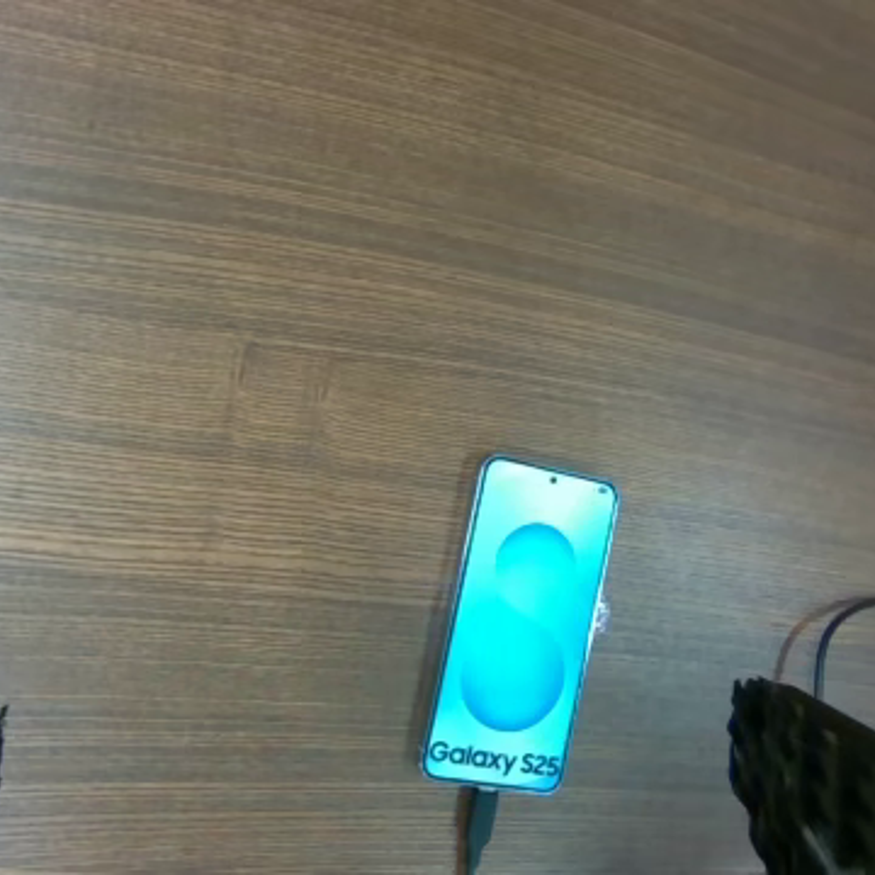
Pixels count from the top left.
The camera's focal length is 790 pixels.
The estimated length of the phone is 145 millimeters.
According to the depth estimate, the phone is 361 millimeters from the camera.
